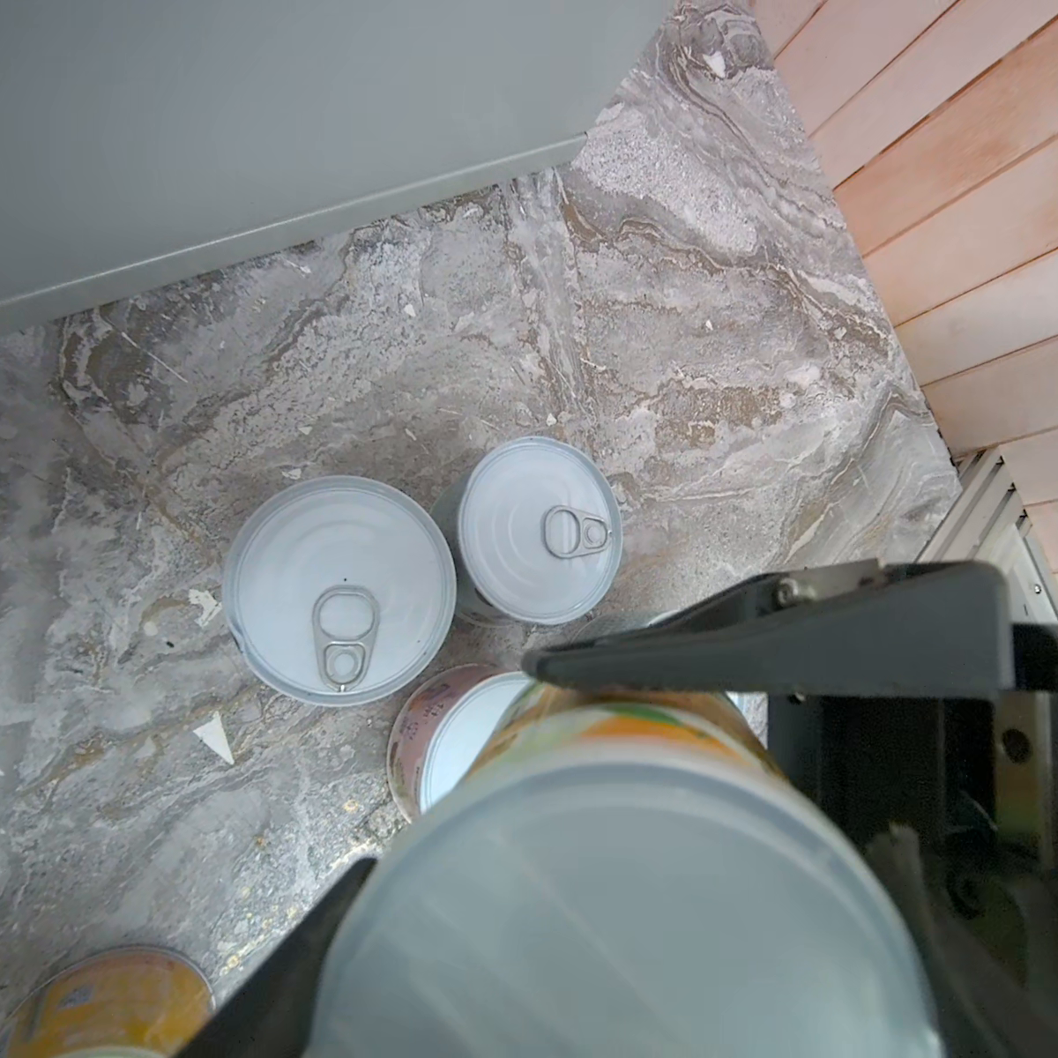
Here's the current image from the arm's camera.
Operator: Give me the depth of the white-lidded can at column 532, row 523. Measure in centimeters.
Robot: The camera is 24.9 cm from the white-lidded can at column 532, row 523.
Operator: Determine whether the white-lidded can at column 532, row 523 is narrower than 6 cm.
Robot: nope
Operator: Where along the depth axis is the yellow can at column 126, row 1004, counting from the camera? Measure in centimeters.
Robot: Its depth is about 18.1 cm.
